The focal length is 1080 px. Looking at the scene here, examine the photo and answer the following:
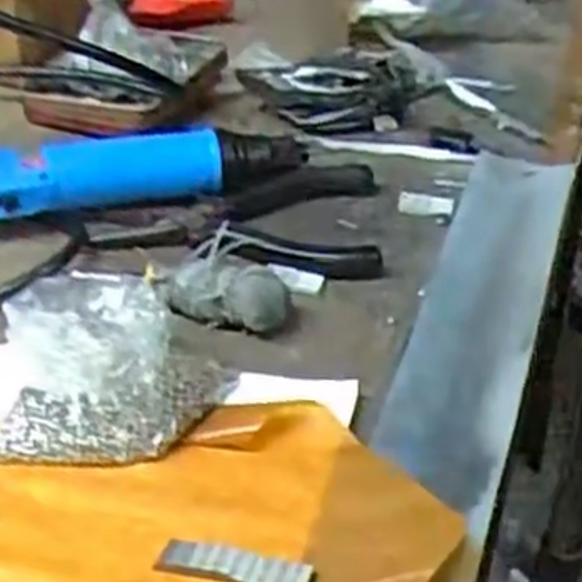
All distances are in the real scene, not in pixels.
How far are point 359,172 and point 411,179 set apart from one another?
0.097 feet

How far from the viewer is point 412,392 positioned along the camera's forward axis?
1.477ft

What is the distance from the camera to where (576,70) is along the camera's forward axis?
2.419 feet

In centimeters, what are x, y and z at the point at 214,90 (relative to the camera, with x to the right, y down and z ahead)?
(-4.9, -12.8, 71.3)

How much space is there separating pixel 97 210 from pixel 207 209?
0.192ft

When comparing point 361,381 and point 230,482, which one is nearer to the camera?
point 230,482

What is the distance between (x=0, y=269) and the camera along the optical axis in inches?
23.02

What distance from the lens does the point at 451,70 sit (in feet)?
2.380

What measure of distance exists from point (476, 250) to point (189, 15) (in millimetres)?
388

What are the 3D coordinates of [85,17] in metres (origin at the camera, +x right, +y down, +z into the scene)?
(-0.131, -0.174, 0.710)

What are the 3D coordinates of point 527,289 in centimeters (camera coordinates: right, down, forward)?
(11.1, -0.1, 51.0)

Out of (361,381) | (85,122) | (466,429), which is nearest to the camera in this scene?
(466,429)

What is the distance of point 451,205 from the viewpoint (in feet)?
1.925

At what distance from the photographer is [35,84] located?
72.1cm

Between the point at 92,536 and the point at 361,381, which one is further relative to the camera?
the point at 361,381

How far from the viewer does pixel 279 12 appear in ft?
2.822

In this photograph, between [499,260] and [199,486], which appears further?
[499,260]

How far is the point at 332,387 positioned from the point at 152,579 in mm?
116

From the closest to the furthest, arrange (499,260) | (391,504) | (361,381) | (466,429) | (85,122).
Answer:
(391,504) → (466,429) → (361,381) → (499,260) → (85,122)

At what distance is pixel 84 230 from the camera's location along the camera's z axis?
0.574 metres

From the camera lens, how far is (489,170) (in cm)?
60.4

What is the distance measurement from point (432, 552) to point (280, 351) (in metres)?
0.157

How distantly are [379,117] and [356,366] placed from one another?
0.771 feet
